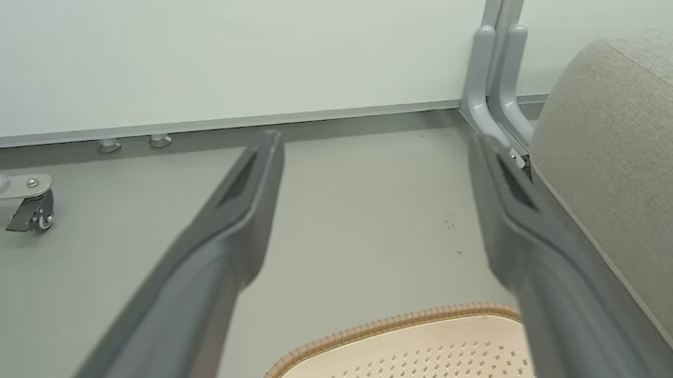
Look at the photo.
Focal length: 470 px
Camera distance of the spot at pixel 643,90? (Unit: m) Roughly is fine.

0.51 meters

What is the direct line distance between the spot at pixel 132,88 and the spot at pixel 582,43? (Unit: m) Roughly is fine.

0.86 meters

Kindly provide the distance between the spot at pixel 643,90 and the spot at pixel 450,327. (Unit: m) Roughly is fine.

0.36 meters

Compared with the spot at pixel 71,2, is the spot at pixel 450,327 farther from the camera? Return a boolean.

false

